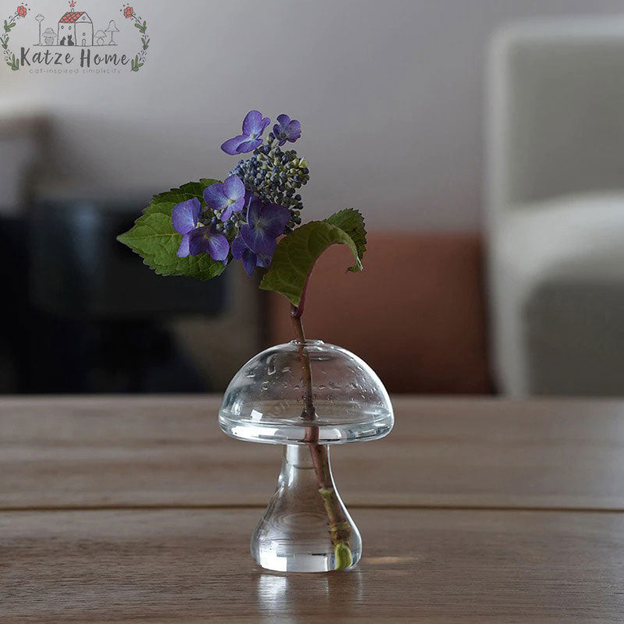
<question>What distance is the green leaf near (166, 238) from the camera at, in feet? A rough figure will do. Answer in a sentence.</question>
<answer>Looking through the camera, the green leaf near (166, 238) is about 2ft away.</answer>
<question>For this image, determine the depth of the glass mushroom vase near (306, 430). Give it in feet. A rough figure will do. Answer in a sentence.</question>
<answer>The distance between the camera and the glass mushroom vase near (306, 430) comes out to 2ft.</answer>
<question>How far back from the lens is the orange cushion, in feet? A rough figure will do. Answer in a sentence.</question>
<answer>The distance between the camera and the orange cushion comes out to 8ft.</answer>
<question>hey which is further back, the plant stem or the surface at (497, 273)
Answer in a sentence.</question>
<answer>Of the two, the plant stem and the surface at (497, 273), the farther is the surface at (497, 273).</answer>
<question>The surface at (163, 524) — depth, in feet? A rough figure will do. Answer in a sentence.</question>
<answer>Relative to the camera, the surface at (163, 524) sits at a depth of 3ft.</answer>
